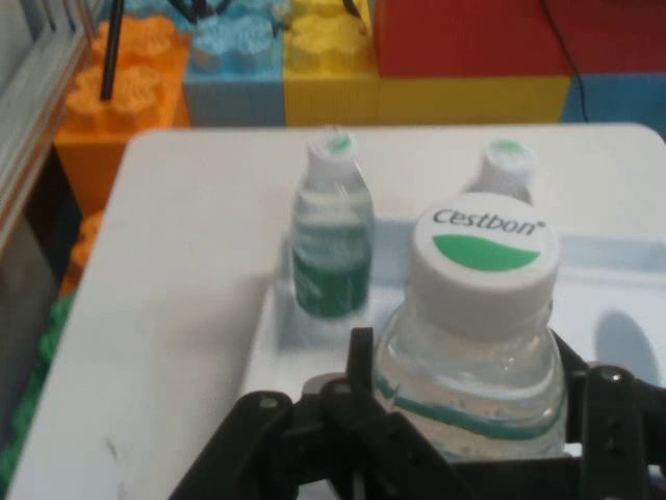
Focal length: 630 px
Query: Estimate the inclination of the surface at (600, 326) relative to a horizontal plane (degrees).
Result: 4
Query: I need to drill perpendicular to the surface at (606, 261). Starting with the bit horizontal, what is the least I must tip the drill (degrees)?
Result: 29
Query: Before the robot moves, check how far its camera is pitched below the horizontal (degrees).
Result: 47
